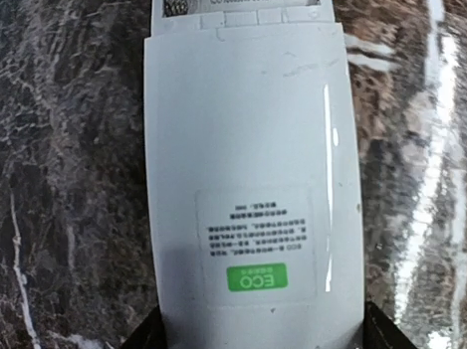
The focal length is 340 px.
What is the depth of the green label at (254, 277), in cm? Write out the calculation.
Actual size ~ 1.4 cm
Endpoints: (227, 280), (286, 275)
Size in the image = sqrt((286 - 227)**2 + (280 - 275)**2) = 59 px
Depth = focal length * actual size / size in the image = 340 * 1.4 / 59 = 8.1 cm
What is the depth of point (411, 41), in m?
0.099
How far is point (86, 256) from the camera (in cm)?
11.0
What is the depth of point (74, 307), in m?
0.110
